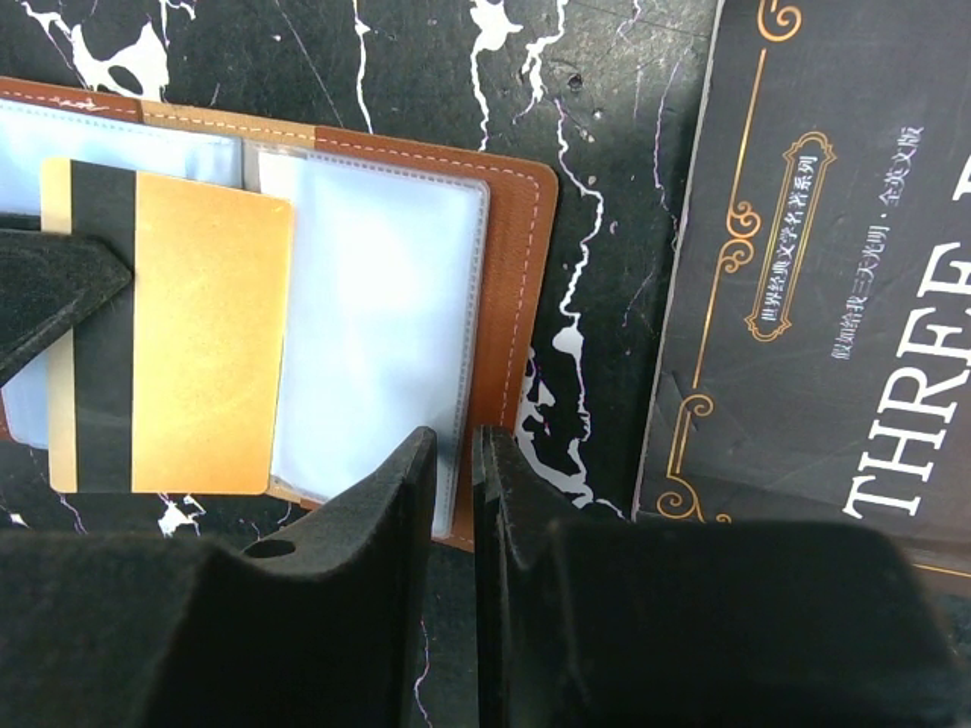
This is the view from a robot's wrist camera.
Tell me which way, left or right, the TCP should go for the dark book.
right

